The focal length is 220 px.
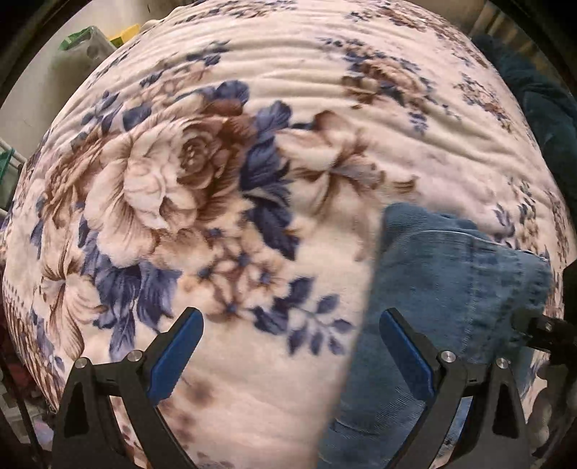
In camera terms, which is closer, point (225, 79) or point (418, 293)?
point (418, 293)

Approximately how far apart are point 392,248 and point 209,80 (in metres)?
0.270

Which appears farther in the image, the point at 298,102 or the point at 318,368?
the point at 298,102

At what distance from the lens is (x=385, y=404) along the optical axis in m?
0.108

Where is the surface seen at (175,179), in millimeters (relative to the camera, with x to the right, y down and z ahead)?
(-100, -58, 167)

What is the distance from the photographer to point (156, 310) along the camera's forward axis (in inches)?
5.65

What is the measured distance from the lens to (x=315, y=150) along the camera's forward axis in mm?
179

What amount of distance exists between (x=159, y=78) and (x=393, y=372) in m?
0.412

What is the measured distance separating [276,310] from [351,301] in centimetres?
5.4

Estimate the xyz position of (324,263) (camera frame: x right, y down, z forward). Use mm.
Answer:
(24, 12, 157)

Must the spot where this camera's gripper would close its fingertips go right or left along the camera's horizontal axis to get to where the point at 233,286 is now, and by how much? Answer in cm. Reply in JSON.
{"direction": "left", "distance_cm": 4.0}

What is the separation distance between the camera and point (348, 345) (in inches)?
5.58

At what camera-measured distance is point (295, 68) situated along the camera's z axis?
0.679 ft

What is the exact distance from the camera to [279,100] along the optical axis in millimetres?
193

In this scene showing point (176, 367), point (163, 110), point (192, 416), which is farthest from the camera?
point (163, 110)

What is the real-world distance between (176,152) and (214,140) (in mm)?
38

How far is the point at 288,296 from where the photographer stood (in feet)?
0.493

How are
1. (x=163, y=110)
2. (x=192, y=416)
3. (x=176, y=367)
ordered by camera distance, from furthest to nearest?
(x=163, y=110) → (x=192, y=416) → (x=176, y=367)

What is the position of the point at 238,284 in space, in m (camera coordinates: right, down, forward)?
(-0.037, 0.027, 0.152)

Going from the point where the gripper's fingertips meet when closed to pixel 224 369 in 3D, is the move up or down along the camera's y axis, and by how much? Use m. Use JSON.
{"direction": "down", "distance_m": 0.053}

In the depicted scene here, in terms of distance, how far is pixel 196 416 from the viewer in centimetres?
12.2

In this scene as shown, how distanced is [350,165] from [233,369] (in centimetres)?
18.7

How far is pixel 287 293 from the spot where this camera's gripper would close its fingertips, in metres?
0.021

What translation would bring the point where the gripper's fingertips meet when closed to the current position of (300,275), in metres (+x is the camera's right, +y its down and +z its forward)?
(0.007, -0.014, 0.024)

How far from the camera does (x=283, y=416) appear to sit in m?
0.126

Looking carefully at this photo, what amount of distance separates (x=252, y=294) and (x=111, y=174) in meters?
0.192

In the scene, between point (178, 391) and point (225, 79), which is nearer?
point (178, 391)
